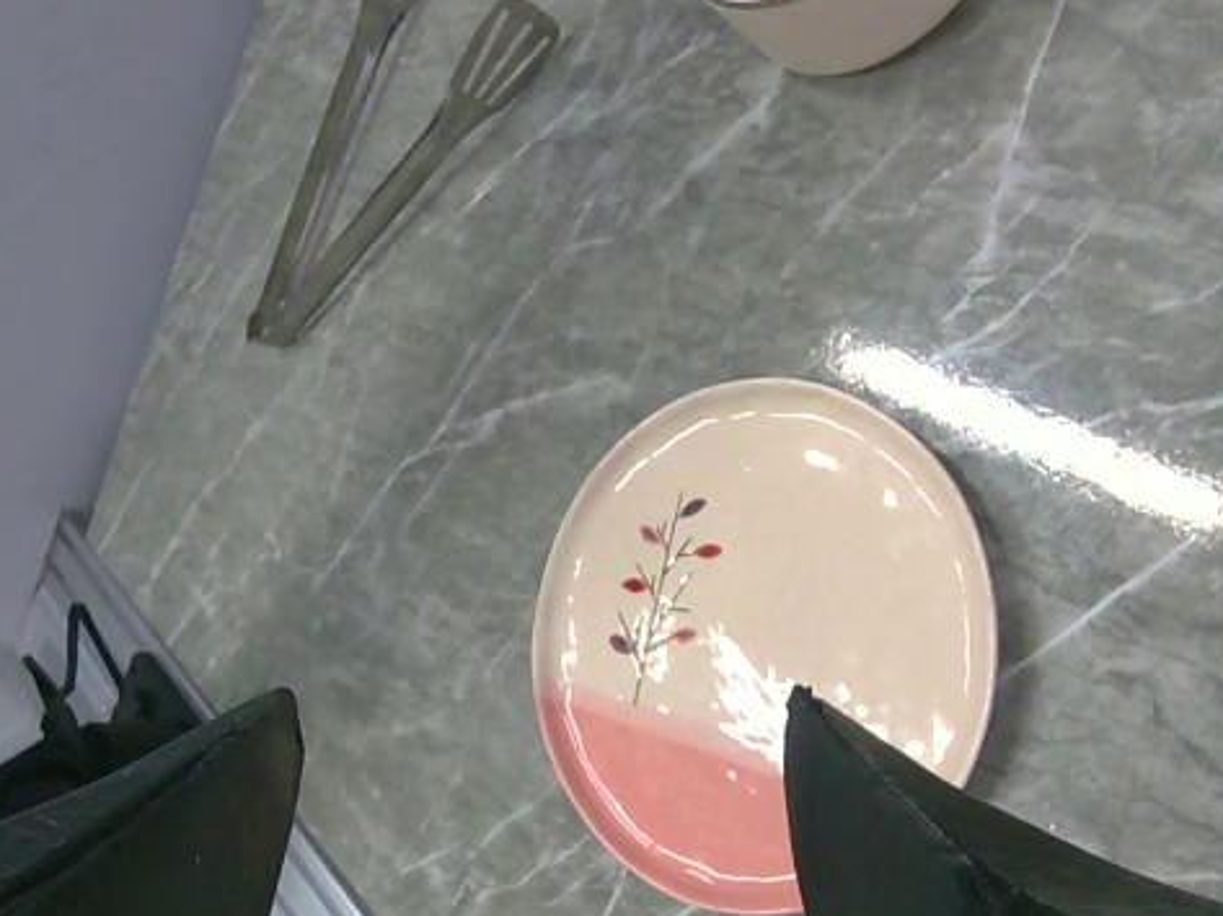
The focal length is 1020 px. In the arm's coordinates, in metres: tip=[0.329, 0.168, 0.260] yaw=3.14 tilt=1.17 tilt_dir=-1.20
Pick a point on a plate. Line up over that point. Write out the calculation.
Plate: pixel (769, 536)
Spot straight below the gripper: (1058, 732)
Gap right in the picture ≈ -0.100 m
Gap up in the picture ≈ 0.078 m
Picture right, in the arm's axes = (cos(yaw), sin(yaw)) = (cos(3.14), sin(3.14)) = (-1.000, 0.002)
Picture up, in the arm's axes = (-sin(yaw), cos(yaw)) = (-0.002, -1.000)
Move = gap right × picture right + gap up × picture up = -0.100 × (-1.000, 0.002) + 0.078 × (-0.002, -1.000) = (0.100, -0.078) m
New position = tip + move = (0.329, 0.168) + (0.100, -0.078) = (0.429, 0.090) m
Length of the move = √(0.100² + (-0.078)²) = 0.127 m
Already lined up (within 0.02 m)? 0.127 ≥ 0.02, so no
